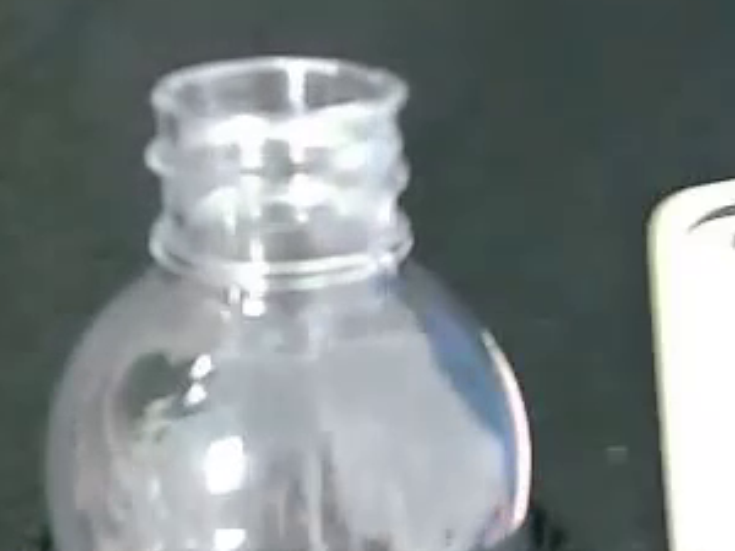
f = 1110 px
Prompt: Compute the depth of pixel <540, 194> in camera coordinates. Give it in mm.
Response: ~214 mm

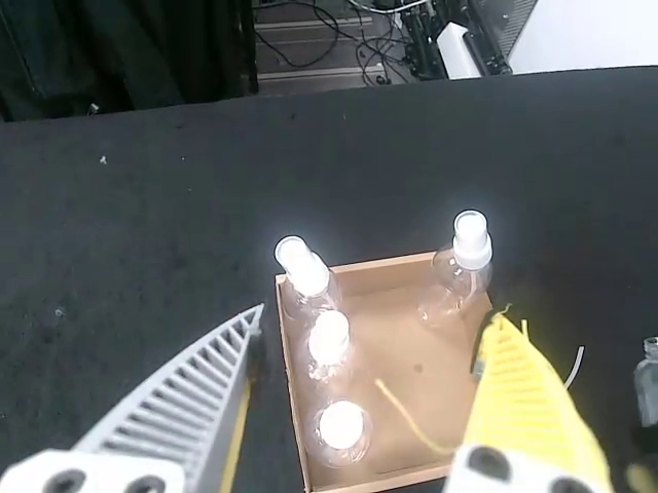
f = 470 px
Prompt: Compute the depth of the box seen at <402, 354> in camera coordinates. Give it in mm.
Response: ~390 mm

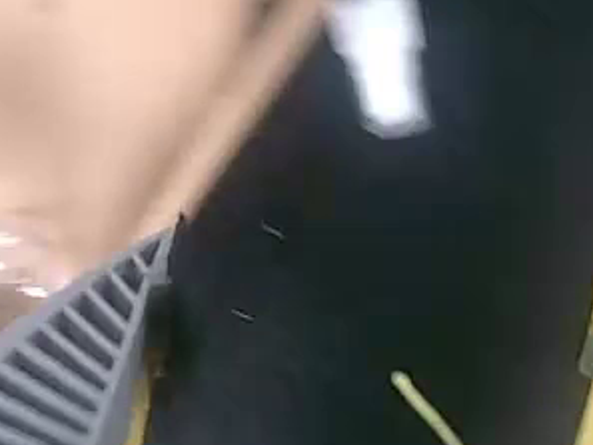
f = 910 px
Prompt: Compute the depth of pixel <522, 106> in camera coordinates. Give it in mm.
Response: ~288 mm

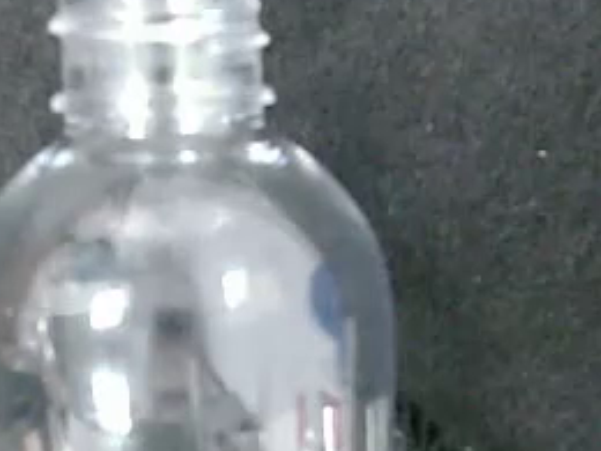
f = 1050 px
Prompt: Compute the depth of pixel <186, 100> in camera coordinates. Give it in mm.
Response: ~127 mm

